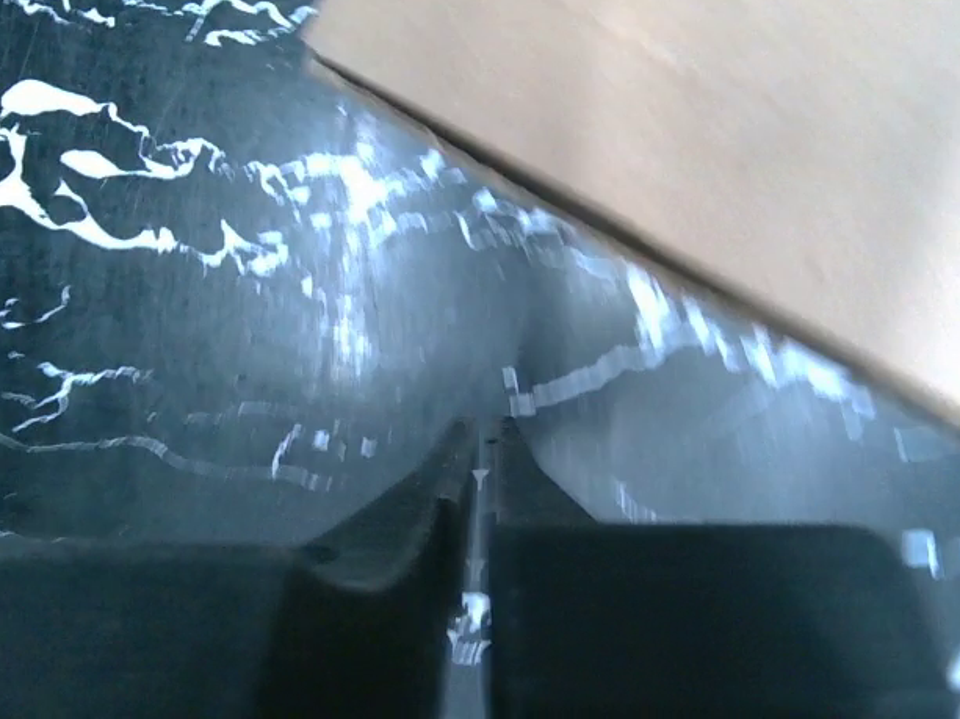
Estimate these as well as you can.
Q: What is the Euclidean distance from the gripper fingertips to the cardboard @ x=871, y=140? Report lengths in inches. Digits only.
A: 3.8
